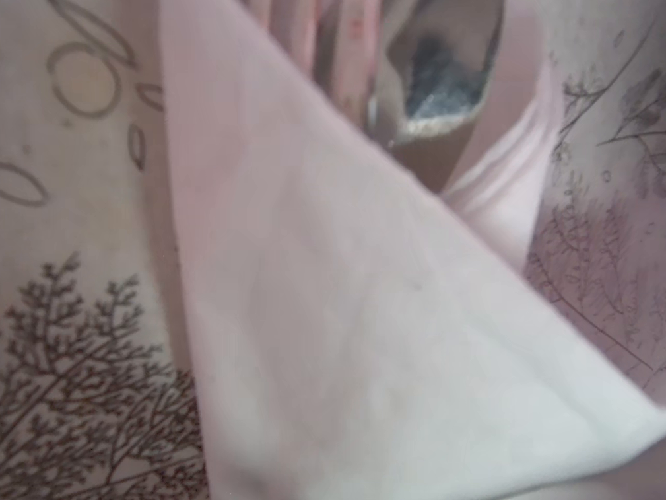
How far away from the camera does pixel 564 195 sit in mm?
124

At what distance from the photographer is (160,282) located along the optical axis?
0.063 meters

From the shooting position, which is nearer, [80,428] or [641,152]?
[80,428]

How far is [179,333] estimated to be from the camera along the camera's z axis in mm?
67

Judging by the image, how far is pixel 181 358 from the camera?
68mm

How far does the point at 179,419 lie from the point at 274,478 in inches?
0.95

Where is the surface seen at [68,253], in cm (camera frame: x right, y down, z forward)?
(-3.4, 0.1, 5.5)

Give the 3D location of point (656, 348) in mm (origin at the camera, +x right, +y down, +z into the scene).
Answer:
(150, 44, 214)

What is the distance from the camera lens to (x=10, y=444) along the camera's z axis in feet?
0.183

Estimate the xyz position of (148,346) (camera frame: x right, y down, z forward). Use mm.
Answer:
(-28, 14, 64)

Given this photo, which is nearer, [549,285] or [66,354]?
[66,354]

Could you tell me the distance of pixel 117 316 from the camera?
6.1 centimetres

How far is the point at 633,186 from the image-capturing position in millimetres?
147

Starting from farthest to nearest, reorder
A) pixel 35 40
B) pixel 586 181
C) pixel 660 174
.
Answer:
pixel 660 174, pixel 586 181, pixel 35 40

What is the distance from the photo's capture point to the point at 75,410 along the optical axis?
0.197 feet

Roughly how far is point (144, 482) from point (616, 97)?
0.138 metres

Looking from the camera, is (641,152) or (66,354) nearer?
(66,354)

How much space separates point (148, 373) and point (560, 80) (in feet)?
0.339

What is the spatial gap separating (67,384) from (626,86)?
143 millimetres

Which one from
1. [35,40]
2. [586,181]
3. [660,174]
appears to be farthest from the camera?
[660,174]

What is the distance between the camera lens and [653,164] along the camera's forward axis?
15.1 centimetres

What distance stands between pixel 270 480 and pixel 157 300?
0.138ft
